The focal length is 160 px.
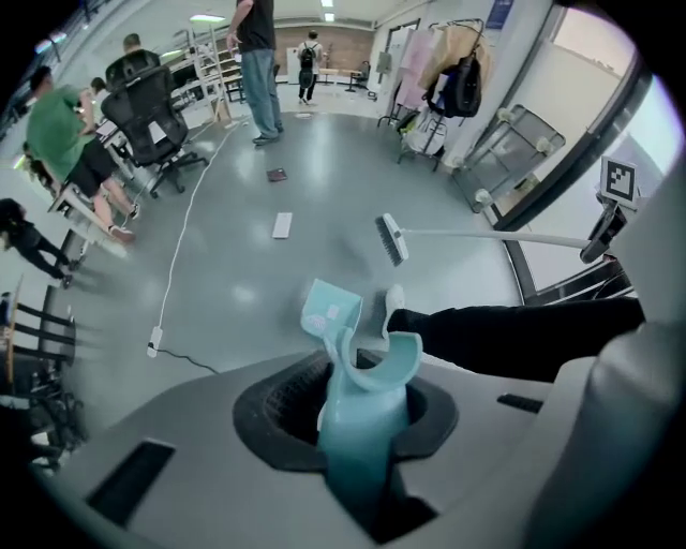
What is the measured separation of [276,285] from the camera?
846 millimetres

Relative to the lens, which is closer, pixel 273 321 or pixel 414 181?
pixel 273 321

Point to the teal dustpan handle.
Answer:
(363, 413)

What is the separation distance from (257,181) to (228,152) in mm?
784

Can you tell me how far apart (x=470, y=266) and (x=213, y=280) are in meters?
1.759

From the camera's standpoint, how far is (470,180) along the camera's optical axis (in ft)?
4.502

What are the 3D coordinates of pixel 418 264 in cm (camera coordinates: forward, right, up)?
(100.8, 49.2, 5.6)

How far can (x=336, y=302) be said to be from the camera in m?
0.739

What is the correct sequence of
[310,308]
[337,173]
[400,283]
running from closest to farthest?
[310,308] → [400,283] → [337,173]

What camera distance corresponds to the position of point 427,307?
2.949 feet

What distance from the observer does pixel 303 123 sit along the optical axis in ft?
5.440

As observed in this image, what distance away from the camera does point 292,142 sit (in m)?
1.428

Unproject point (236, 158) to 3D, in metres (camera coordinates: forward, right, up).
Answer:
(1.253, -1.082, 1.159)

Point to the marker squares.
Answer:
(620,177)

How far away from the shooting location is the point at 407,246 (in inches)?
41.41

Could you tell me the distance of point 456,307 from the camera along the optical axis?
0.921 meters

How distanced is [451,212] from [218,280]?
188.5cm

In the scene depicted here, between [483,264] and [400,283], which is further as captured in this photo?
[483,264]

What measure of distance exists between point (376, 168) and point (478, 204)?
107.9cm
